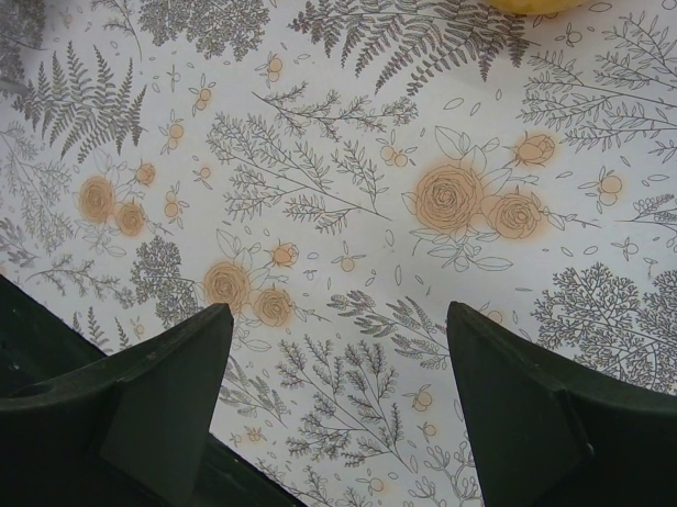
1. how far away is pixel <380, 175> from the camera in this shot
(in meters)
About 0.279 m from the camera.
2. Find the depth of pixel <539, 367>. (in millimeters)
It's roughly 87 mm from the lens.
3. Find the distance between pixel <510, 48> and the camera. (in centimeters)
It's roughly 25.0 cm from the lens.
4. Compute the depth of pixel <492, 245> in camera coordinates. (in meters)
It's 0.256 m away.
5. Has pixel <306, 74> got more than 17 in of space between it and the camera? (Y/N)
N
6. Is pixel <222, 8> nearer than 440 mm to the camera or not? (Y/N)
Y
